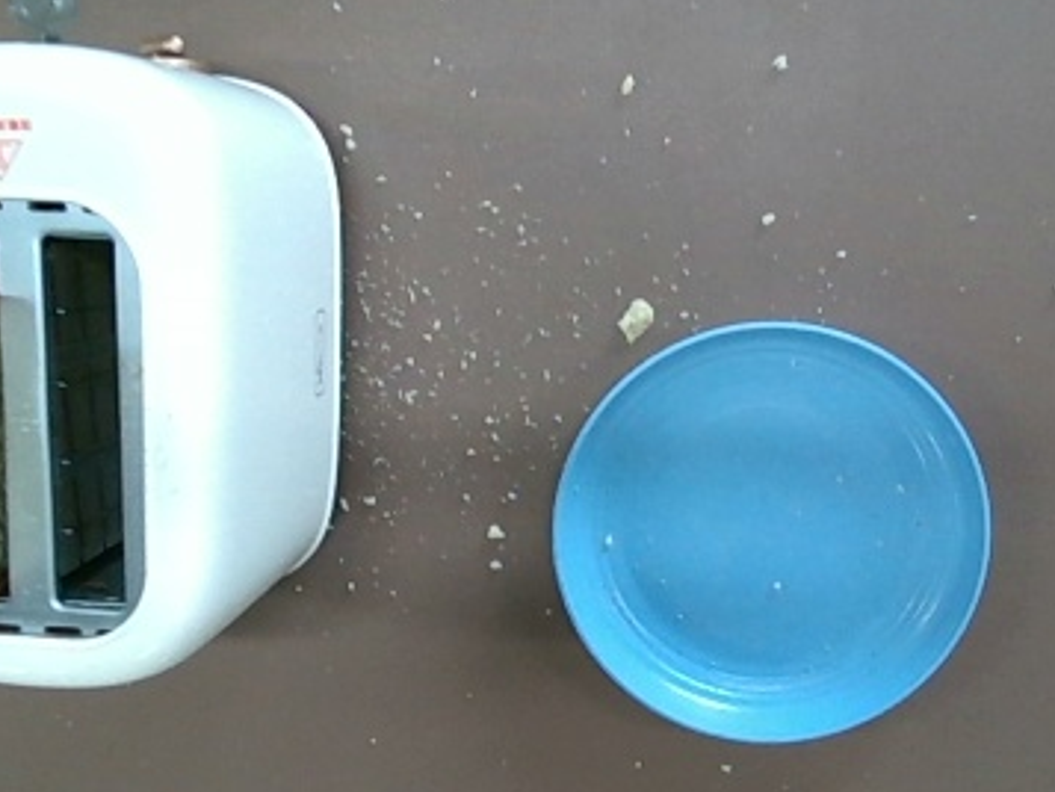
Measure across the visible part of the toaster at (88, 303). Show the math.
Actual size ≈ 21.5 cm
Edge pixels: (88, 48), (88, 684)
Size in pixels = 684 − 48 = 636 px
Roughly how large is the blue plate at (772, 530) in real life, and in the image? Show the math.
Actual size ≈ 19.8 cm
Edge pixels: (554, 531), (988, 531)
Size in pixels = 988 − 554 = 434 px
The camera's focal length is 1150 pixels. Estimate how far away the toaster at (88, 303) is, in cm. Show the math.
Depth = focal length × actual size ÷ size in pixels = 1150 × 21.5 ÷ 636 = 38.9 cm
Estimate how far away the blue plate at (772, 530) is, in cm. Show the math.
Depth = focal length × actual size ÷ size in pixels = 1150 × 19.8 ÷ 434 = 52.5 cm
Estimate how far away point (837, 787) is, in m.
0.566
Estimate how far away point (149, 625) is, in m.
0.391
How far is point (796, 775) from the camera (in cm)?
56.5
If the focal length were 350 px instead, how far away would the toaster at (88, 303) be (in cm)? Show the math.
Depth = focal length × actual size ÷ size in pixels = 350 × 21.5 ÷ 636 = 11.8 cm
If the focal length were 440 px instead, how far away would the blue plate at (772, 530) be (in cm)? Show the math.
Depth = focal length × actual size ÷ size in pixels = 440 × 19.8 ÷ 434 = 20.1 cm
